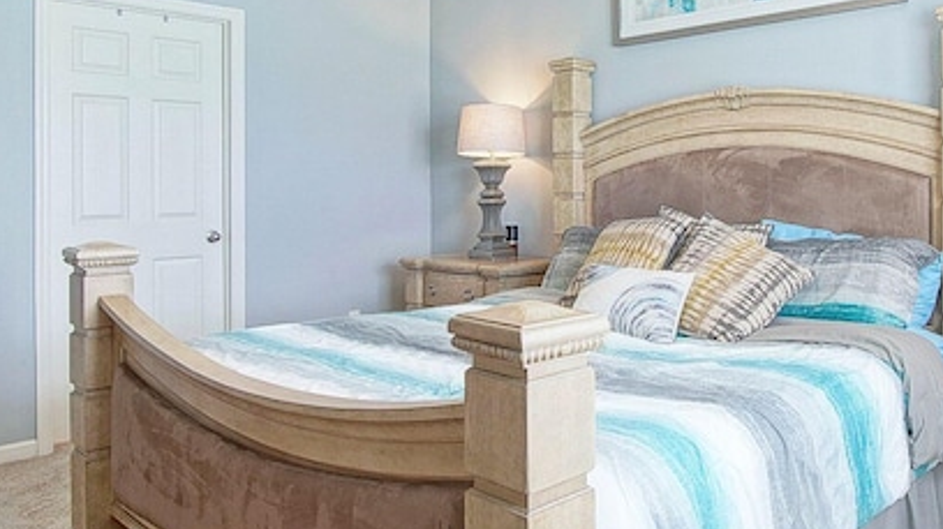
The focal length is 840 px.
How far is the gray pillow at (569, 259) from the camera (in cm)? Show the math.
Edges: (584, 226), (552, 291)
Physical size ≈ 30.9 cm
Size in the image = √((584 - 552)² + (291 - 226)²) = 72 px
Distance from the camera = focal length · physical size / size in the image = 840 · 30.9 / 72 = 360.5 cm
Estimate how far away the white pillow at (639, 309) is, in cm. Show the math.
Edges: (572, 304), (685, 304)
Physical size ≈ 35.0 cm
Size in the image = 685 - 572 = 113 px
Distance from the camera = focal length · physical size / size in the image = 840 · 35.0 / 113 = 260.2 cm
